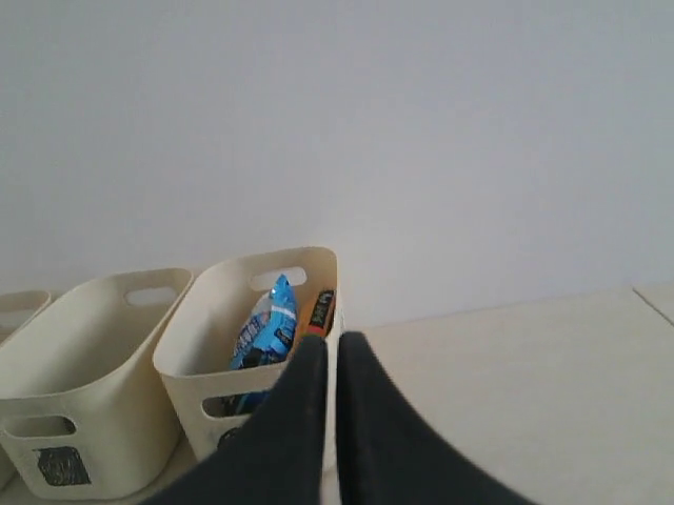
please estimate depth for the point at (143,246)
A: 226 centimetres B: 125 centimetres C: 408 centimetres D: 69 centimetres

D: 69 centimetres

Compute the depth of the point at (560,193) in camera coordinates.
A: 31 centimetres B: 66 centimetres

B: 66 centimetres

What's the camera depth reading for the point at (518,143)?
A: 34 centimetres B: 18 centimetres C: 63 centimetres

C: 63 centimetres

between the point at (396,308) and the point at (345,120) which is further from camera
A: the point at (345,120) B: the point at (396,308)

B: the point at (396,308)

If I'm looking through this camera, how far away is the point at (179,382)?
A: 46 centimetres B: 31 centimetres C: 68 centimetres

A: 46 centimetres

